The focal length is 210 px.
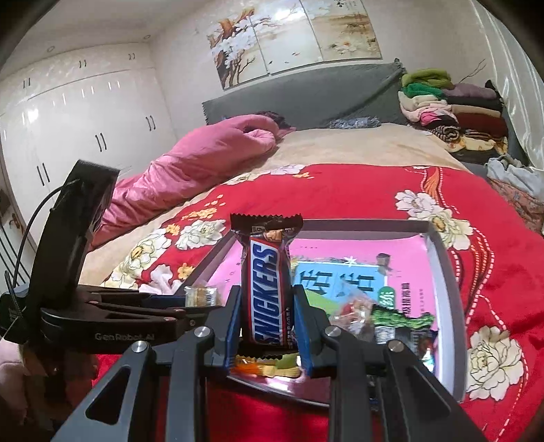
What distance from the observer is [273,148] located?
117.4cm

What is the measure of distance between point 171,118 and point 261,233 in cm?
317.8

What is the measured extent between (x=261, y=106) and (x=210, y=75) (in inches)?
35.69

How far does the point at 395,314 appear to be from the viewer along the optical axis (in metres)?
0.123

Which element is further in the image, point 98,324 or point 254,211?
point 254,211

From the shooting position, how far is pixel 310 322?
8.2 centimetres

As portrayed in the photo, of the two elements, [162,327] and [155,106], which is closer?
[162,327]

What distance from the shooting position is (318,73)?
1.641 metres

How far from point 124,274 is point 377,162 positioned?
2.465 ft

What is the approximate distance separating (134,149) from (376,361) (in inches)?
110.87

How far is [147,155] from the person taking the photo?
226.2 cm

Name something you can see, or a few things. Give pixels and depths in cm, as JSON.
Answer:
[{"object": "tray", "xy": [446, 272], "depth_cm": 16.1}]

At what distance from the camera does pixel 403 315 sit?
119mm

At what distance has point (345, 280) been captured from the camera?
22.3cm

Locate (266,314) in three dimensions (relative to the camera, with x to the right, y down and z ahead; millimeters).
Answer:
(-3, 46, 97)

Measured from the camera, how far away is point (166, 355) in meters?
0.061

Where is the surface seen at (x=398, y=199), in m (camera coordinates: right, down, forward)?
(0.240, -0.044, 0.348)

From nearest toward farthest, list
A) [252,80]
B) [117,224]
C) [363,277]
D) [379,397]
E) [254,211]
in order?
[379,397] < [363,277] < [254,211] < [117,224] < [252,80]
